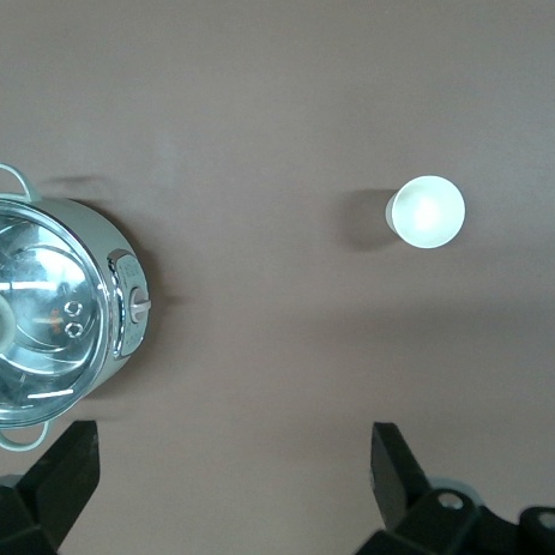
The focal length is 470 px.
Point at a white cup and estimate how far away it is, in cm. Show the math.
Location: (426, 210)
Edge pixels: (402, 237), (454, 185)
Size in pixels = √((454 - 402)² + (237 - 185)²) = 74 px
True size ≈ 7.7 cm
Depth = focal length × true size / size in pixels = 470 × 7.7 / 74 = 48.9 cm
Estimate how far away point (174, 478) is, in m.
0.63
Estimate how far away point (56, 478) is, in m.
0.12
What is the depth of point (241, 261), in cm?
59.5
